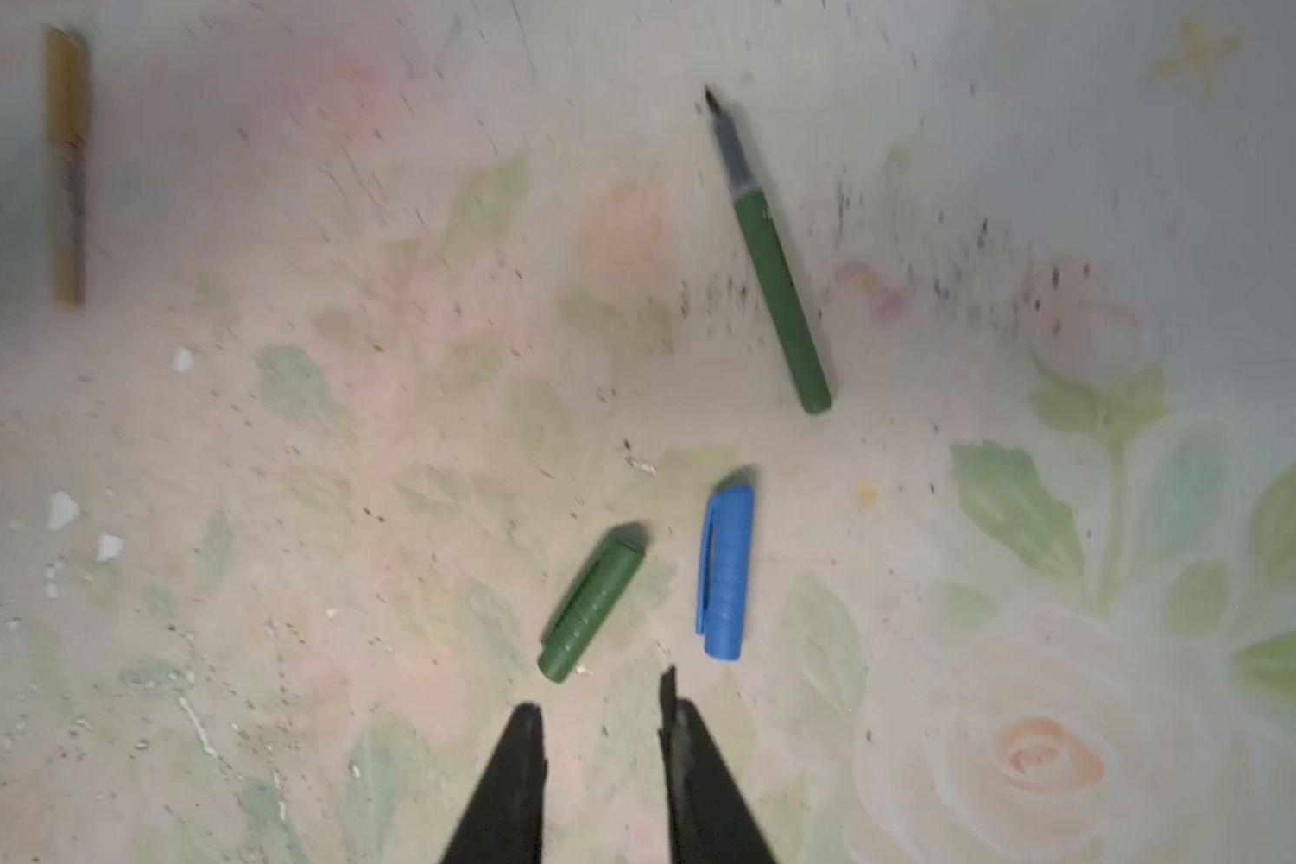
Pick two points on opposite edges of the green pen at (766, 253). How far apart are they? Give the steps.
Real size ~ 12.5 cm
Edge pixels: (711, 89), (819, 412)
Size in pixels = sqrt((819 - 711)**2 + (412 - 89)**2) = 341 px
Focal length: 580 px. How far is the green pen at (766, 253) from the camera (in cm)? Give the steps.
Distance from the camera = focal length * real size / size in pixels = 580 * 12.5 / 341 = 21.3 cm
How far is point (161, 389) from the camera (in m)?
0.286
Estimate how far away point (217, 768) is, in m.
0.266
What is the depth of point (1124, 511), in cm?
19.3
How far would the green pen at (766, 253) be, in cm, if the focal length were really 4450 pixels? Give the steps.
Distance from the camera = focal length * real size / size in pixels = 4450 * 12.5 / 341 = 163.1 cm
